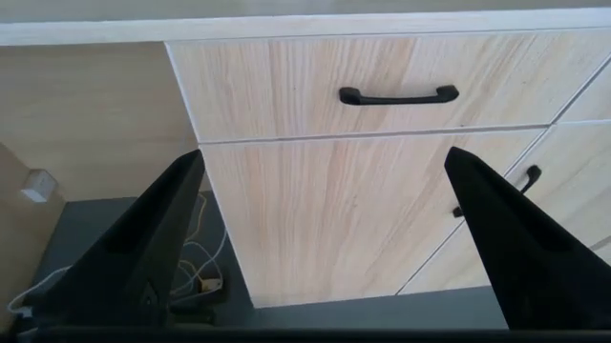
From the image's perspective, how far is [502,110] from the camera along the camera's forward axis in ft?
1.375

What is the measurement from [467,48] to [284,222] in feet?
1.300

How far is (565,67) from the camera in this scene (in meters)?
0.367

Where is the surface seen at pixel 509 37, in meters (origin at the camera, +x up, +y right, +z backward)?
(0.136, 0.205, -0.315)

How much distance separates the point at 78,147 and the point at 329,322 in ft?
3.229

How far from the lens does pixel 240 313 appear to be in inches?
40.21

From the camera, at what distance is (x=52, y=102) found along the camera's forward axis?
865 mm

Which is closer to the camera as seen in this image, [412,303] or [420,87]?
[420,87]

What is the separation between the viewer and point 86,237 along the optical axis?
113.1 centimetres

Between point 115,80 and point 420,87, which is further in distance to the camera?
point 115,80

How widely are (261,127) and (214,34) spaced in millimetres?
127

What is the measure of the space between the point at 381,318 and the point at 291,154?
2.621 ft

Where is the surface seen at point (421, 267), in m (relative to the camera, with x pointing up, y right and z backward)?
(-0.260, 0.316, -0.859)

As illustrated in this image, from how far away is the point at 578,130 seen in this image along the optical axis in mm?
482

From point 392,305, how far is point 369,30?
95.9 cm

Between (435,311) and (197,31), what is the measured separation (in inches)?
42.23

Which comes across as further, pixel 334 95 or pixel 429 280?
pixel 429 280

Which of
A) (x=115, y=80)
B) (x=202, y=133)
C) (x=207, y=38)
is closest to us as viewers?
(x=207, y=38)

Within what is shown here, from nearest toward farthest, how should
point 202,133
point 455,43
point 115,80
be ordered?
point 455,43
point 202,133
point 115,80

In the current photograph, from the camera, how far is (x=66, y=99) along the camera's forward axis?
2.825 ft

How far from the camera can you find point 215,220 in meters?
1.186

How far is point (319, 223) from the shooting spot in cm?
60.3

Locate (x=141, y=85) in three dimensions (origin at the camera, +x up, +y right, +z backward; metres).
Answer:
(0.236, -0.443, -0.848)
